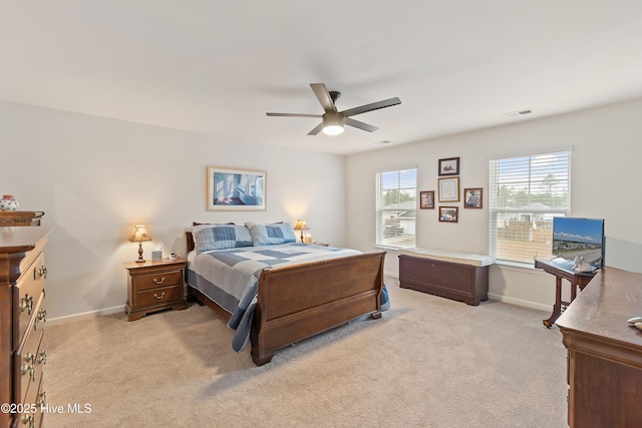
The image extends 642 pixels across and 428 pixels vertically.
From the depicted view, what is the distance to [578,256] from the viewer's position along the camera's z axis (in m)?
2.98

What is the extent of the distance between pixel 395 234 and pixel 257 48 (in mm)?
4271

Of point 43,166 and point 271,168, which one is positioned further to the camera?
point 271,168

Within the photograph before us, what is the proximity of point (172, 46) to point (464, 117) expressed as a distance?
3282 millimetres

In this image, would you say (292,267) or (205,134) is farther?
(205,134)

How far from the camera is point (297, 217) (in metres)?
5.61

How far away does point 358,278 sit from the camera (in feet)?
10.9

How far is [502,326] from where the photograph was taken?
331cm

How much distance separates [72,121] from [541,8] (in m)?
4.48

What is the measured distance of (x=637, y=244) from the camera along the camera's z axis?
3.16 meters

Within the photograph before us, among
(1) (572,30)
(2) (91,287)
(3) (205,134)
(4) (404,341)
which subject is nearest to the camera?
(1) (572,30)

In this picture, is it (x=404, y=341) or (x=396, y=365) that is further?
(x=404, y=341)

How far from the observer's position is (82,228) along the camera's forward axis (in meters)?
3.56

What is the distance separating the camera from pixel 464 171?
455 cm

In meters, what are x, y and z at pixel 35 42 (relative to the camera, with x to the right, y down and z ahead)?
(-1.93, -1.16, 2.04)

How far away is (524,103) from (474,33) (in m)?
1.76

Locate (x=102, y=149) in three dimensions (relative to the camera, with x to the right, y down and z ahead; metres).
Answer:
(-2.65, -0.78, 3.67)

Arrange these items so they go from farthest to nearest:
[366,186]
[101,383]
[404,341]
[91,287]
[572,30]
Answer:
[366,186] > [91,287] > [404,341] > [101,383] > [572,30]

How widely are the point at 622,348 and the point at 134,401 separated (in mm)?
2628

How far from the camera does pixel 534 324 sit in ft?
11.0

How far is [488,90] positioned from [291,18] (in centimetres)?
209

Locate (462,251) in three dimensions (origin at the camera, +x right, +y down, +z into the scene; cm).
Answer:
(217, 57, 462)

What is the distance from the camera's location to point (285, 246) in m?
4.48
